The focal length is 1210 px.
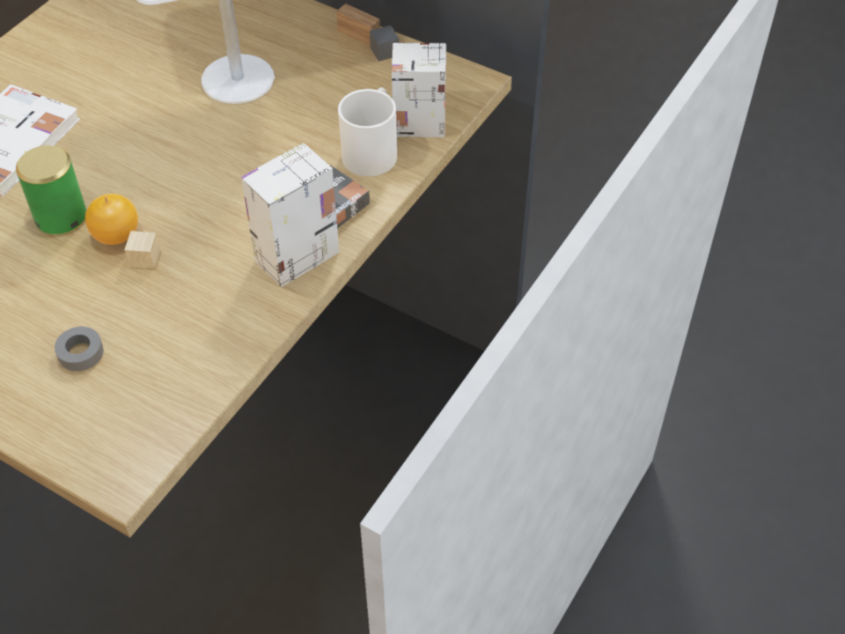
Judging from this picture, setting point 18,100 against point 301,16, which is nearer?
point 18,100

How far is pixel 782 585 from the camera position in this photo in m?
2.289

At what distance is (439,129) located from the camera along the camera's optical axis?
1.817m

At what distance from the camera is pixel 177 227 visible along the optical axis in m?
1.716

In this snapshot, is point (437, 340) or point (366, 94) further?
point (437, 340)

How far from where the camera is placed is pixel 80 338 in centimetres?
157.8

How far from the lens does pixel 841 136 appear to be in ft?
10.043

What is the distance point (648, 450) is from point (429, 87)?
0.935m

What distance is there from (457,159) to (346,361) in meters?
0.586

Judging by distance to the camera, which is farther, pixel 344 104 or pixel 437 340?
pixel 437 340

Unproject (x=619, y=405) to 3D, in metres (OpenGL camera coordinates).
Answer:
(0.296, -0.133, -1.816)

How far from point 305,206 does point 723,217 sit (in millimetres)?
1582

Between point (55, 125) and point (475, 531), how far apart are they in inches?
37.20

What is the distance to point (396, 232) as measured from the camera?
251.0 centimetres

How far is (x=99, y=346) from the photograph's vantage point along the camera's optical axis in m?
1.559

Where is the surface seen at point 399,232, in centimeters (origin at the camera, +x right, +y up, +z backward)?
(-4.8, 17.6, -250.5)

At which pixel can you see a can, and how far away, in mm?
[51, 189], 1636 mm

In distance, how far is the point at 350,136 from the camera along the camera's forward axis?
1.728m
